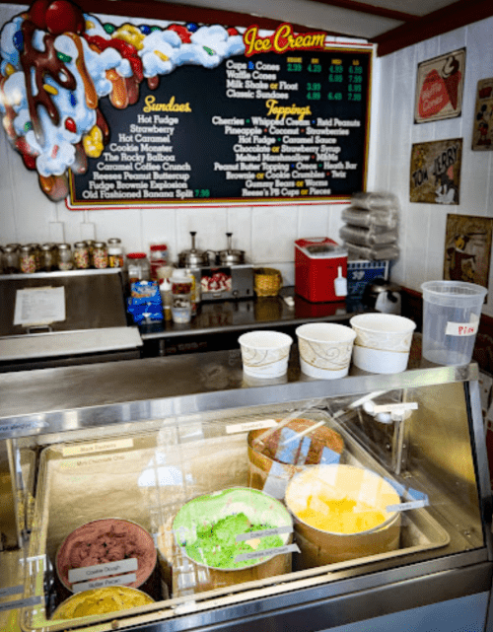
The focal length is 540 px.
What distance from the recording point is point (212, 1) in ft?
10.5

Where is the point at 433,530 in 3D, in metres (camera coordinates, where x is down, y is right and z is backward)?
(0.57, 0.49, -1.42)

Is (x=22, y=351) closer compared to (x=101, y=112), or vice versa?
(x=22, y=351)

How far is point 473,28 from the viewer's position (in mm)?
2828

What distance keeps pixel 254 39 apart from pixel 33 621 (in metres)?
3.33

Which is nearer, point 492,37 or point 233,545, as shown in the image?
point 233,545

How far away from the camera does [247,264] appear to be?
347 cm

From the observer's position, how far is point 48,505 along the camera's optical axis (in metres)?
1.42

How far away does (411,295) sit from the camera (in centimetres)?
351

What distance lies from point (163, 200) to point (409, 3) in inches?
72.0

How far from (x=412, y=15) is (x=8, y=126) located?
2474 mm

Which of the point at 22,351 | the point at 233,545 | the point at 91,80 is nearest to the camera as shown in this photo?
the point at 233,545

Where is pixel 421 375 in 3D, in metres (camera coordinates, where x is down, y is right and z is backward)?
(0.15, 0.44, -1.35)

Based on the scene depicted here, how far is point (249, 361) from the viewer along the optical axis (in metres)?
1.30

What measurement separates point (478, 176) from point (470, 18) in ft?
2.71

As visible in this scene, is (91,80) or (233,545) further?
(91,80)

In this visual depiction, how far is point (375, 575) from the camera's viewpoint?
4.24ft

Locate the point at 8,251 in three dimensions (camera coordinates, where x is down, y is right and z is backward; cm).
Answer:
(-38, -139, -314)

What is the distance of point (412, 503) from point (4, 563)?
1055mm

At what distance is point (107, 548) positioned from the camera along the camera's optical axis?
52.6 inches

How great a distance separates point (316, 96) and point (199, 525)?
309 cm

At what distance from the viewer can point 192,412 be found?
47.3 inches

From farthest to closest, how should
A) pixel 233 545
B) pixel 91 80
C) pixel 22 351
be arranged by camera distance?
pixel 91 80, pixel 22 351, pixel 233 545
